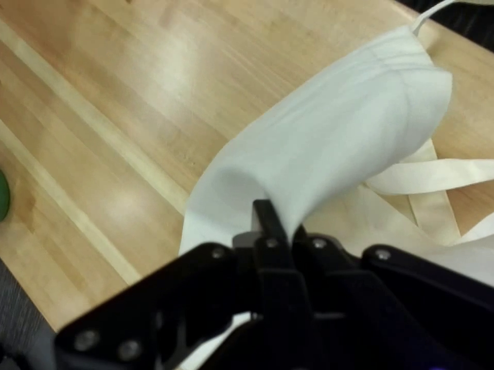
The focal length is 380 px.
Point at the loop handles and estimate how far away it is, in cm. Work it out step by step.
Location: (458, 175)
Edge pixels: (449, 158), (452, 188)
Size in pixels = sqrt((452 - 449)^2 + (188 - 158)^2) = 30 px
Actual size: about 2.4 cm
Distance = focal length * actual size / size in pixels = 380 * 2.4 / 30 = 30.4 cm
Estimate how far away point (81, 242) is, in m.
0.54
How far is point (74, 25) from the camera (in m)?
0.50
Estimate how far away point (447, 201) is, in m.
0.31
